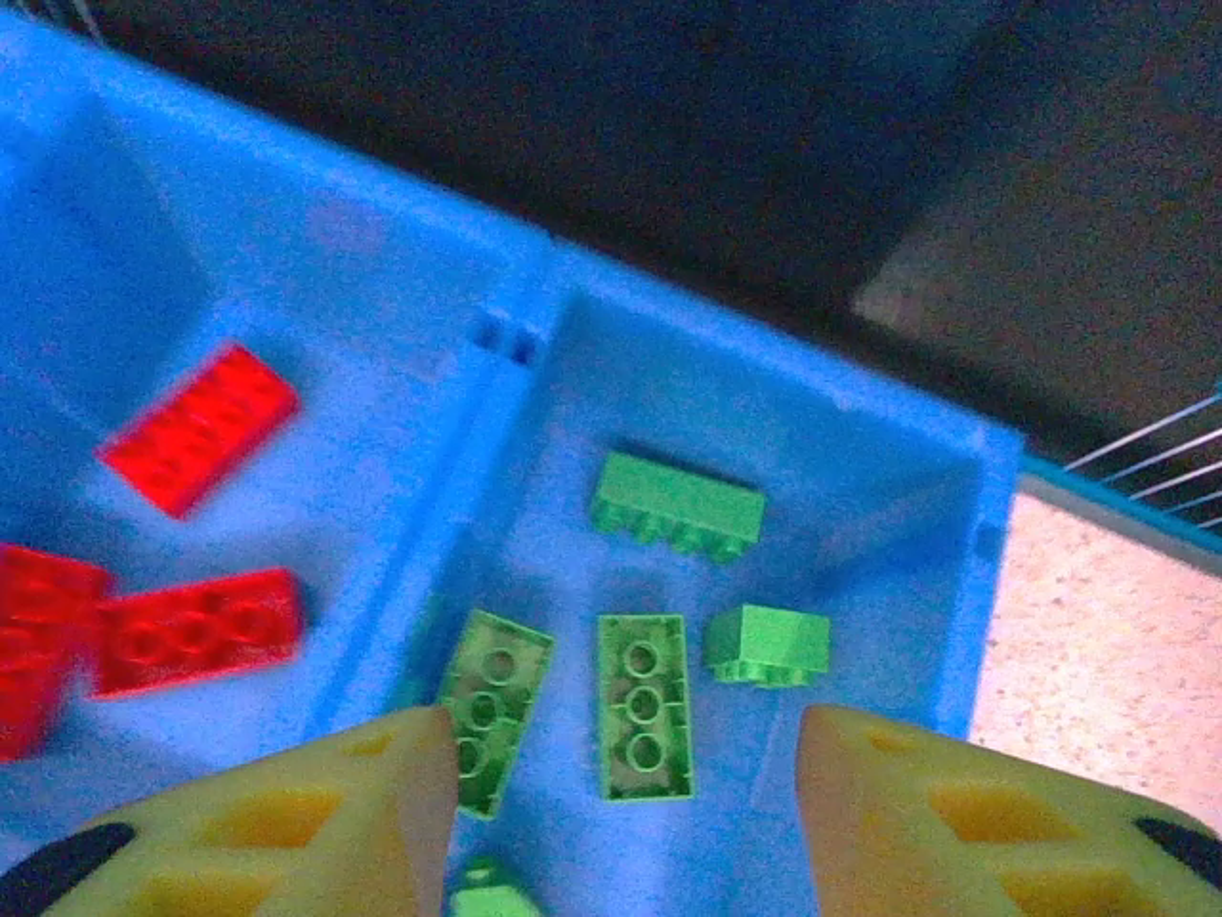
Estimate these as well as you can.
In image pixel coordinates, with x growing rightward, does the green block at (642, 654) have a larger x value than the red square block at (193, 438)? -> yes
If arms enter from the left and right edges of the photo and the nearer arm always does the grasp, should the left arm take the red square block at (193, 438)? -> yes
If the items were numbered upward starting from the bottom of the picture, which of the red square block at (193, 438) or the green lego at (503, 658) gets the smaller number? -> the green lego
